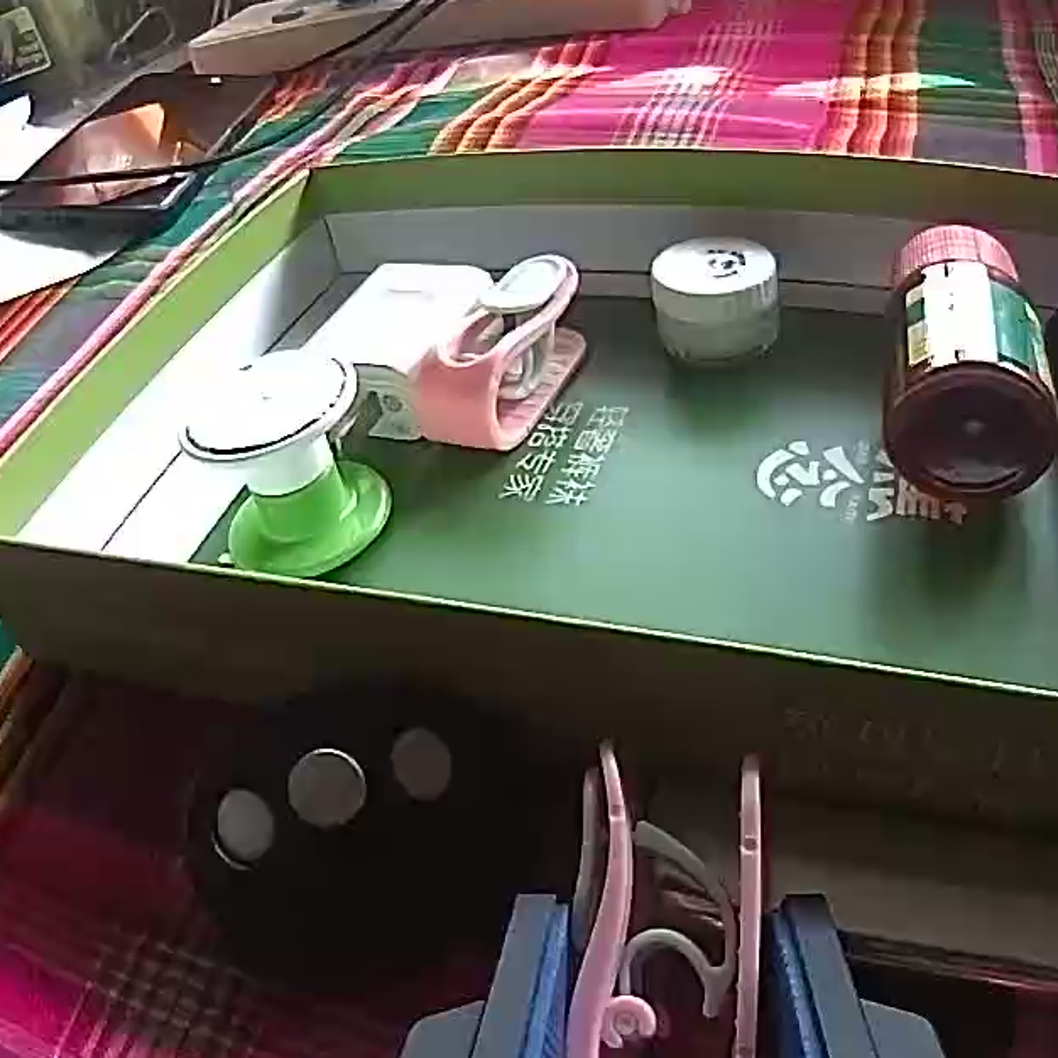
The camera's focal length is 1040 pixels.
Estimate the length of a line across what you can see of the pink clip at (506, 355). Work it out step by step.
Physical size ~ 2.5 cm
Endpoints: (468, 318), (552, 400)
Size in pixels = sqrt((552 - 468)**2 + (400 - 318)**2) = 117 px
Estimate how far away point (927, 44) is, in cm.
37.2
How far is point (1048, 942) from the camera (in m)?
0.123
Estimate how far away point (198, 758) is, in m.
0.167
